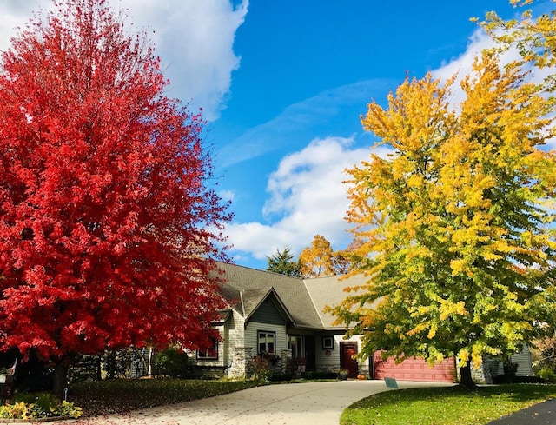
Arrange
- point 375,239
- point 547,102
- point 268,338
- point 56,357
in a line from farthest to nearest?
point 268,338, point 375,239, point 56,357, point 547,102

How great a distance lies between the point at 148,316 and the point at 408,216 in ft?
29.3

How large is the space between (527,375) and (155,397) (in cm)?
2377

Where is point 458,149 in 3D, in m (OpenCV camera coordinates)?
(6.03, -2.12, 16.06)

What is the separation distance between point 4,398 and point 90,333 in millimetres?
3238

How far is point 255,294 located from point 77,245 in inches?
663

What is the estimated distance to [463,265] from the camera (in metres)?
15.2

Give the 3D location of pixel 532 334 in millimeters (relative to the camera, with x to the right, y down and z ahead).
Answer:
(9038, 4326, 17078)

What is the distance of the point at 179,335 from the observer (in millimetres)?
14188

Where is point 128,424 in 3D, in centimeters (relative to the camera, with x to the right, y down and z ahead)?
(-382, 540, 1223)

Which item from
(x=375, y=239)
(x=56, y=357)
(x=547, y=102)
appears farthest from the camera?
(x=375, y=239)

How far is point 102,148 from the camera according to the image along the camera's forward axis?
13523 mm

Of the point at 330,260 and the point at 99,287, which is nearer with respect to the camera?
the point at 99,287

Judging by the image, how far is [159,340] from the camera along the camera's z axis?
13.7 m

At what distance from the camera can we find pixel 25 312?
12.7 m

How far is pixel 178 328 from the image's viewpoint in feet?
46.3

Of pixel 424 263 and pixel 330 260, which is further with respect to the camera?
pixel 330 260

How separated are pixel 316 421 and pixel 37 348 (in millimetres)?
8485

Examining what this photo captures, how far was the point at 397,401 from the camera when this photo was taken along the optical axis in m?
16.0

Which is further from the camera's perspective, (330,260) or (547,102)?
(330,260)

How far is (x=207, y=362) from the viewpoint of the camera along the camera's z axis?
27.2m

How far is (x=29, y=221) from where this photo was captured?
1250cm

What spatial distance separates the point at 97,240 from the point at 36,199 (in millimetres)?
1881
